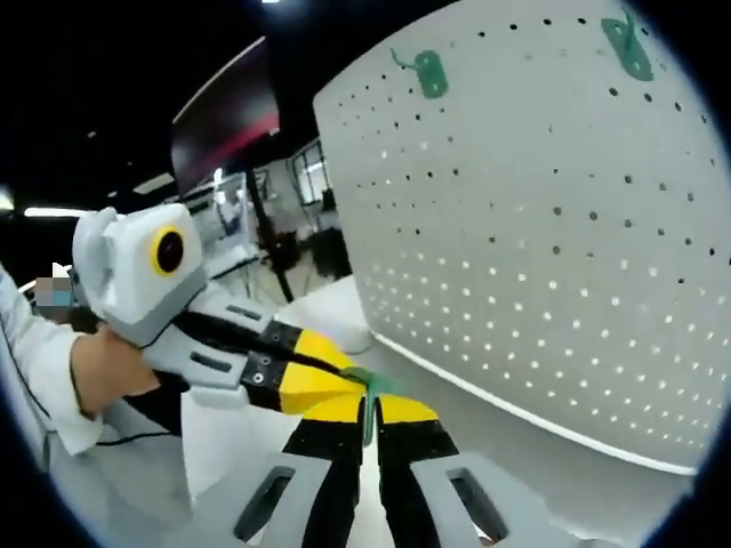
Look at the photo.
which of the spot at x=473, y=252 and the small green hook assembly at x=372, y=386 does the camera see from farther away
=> the spot at x=473, y=252
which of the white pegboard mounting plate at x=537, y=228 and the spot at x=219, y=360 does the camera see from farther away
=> the white pegboard mounting plate at x=537, y=228
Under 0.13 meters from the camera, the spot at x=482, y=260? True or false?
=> false
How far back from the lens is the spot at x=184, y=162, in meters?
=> around 0.610 meters
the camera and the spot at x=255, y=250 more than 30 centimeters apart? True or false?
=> true
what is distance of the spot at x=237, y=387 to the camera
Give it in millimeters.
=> around 100 millimeters
